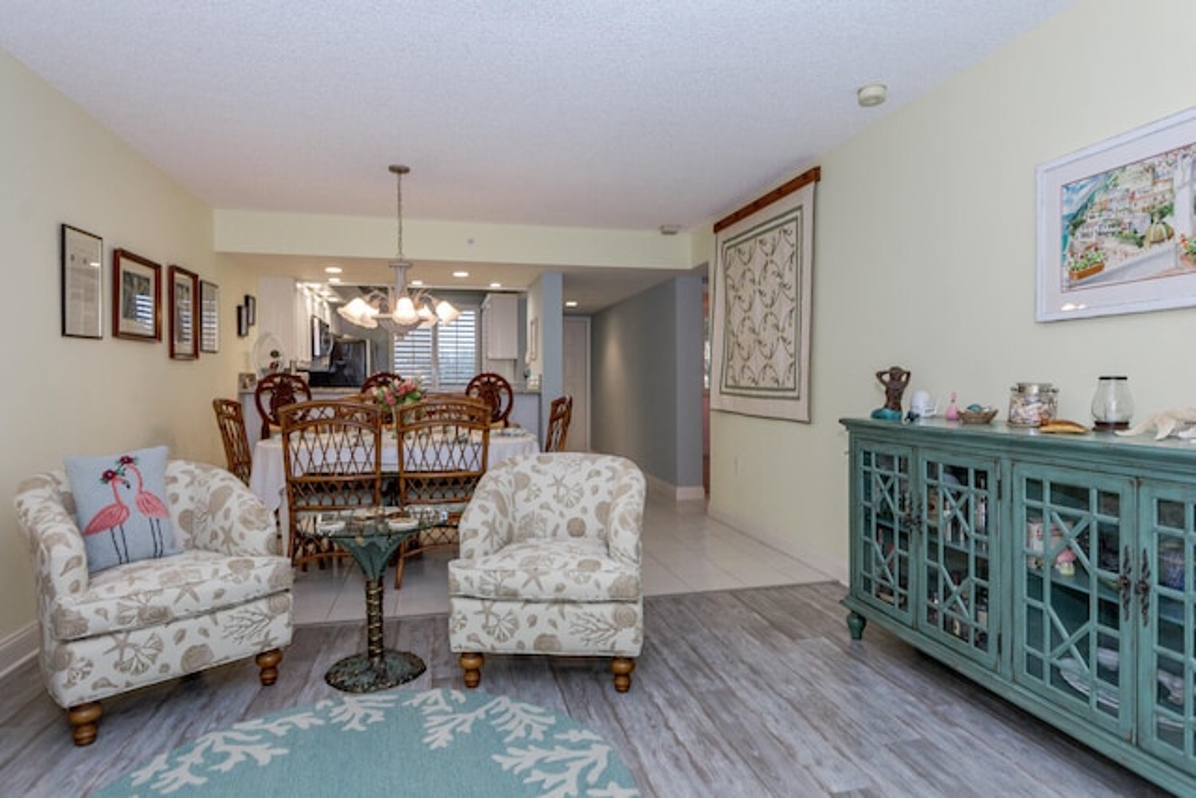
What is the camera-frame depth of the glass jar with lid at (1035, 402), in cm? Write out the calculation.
Opposite edges: (1008, 405), (1058, 405)
Real size across the line of sight ≈ 17.4 cm
Size in the image = 1058 - 1008 = 50 px
Focal length ≈ 680 px
Distance = focal length · real size / size in the image = 680 · 17.4 / 50 = 236.6 cm
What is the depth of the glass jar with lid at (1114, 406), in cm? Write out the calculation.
Opposite edges: (1114, 375), (1114, 431)
Real size across the line of sight ≈ 17.4 cm
Size in the image = 431 - 375 = 56 px
Distance = focal length · real size / size in the image = 680 · 17.4 / 56 = 211.3 cm
